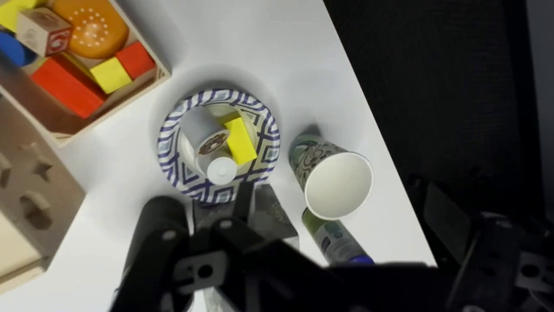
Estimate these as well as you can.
Jaw opening for the yellow block at column 108, row 72? approximately 0.031 m
Looking at this photo, what's the depth of the blue-and-white patterned plate at column 223, row 101? approximately 0.388 m
how far away is the wooden box at column 50, row 116 from the camera in this shot approximately 0.328 m
